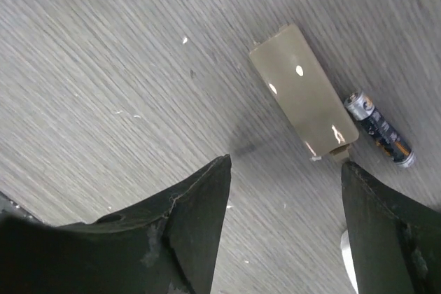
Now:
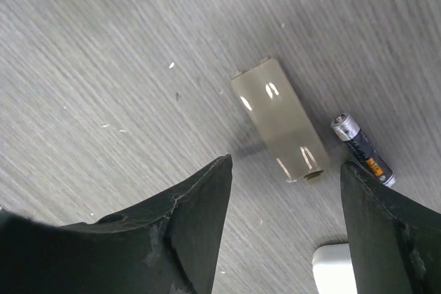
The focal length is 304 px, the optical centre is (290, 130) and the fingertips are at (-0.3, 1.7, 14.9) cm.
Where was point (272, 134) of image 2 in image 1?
[294, 108]
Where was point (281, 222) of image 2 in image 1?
[305, 204]
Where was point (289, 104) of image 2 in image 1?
[312, 74]
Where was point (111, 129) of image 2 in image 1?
[125, 115]
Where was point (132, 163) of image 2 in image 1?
[148, 150]
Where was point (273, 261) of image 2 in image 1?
[298, 247]
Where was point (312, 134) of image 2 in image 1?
[338, 105]
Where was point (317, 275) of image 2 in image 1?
[347, 258]
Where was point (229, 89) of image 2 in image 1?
[247, 61]
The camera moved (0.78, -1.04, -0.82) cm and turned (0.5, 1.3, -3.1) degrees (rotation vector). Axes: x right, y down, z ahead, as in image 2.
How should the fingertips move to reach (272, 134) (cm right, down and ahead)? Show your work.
Match in image 1: (294, 108)
Lens distortion: small
Corrected for the turn = (294, 108) rotated by (-0.5, -1.3, 3.1) degrees = (288, 111)
Parallax in y = 111 − 134 = -23 px
Pixels from centre = 111 − 130 = -19 px
Depth = (focal length × move down − pixels from centre × move ahead) / parallax = (304 × (-1.04) − (-19) × (-0.82)) / (-23) = (-316.16 − 15.58) / (-23) = -331.74 / (-23) = 14.4 cm
Right of the camera = (x − centre x) × depth / focal length = (272 − 290) × 14.4 / 304 = -0.9 cm
Down from the camera = (y − centre y) × depth / focal length = (134 − 130) × 14.4 / 304 = 0.2 cm
Offset = (right, down, depth) − fingertips = (-0.9, 0.2, 14.4) − (-0.3, 1.7, 14.9) = (-0.6, -1.5, -0.5) cm
Between the fingers? maybe
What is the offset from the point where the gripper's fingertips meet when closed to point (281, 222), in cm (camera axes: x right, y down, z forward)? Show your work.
Match in image 1: (305, 204)
Lens distortion: small
Corrected for the turn = (305, 204) rotated by (-0.5, -1.3, 3.1) degrees = (294, 207)
Parallax in y = 207 − 222 = -15 px
Pixels from centre = 207 − 130 = 77 px
Depth = (focal length × move down − pixels from centre × move ahead) / parallax = (304 × (-1.04) − 77 × (-0.82)) / (-15) = (-316.16 − (-63.14)) / (-15) = -253.02 / (-15) = 16.9 cm
Right of the camera = (x − centre x) × depth / focal length = (281 − 290) × 16.9 / 304 = -0.5 cm
Down from the camera = (y − centre y) × depth / focal length = (222 − 130) × 16.9 / 304 = 5.1 cm
Offset = (right, down, depth) − fingertips = (-0.5, 5.1, 16.9) − (-0.3, 1.7, 14.9) = (-0.2, 3.4, 2.0) cm
Between the fingers? no
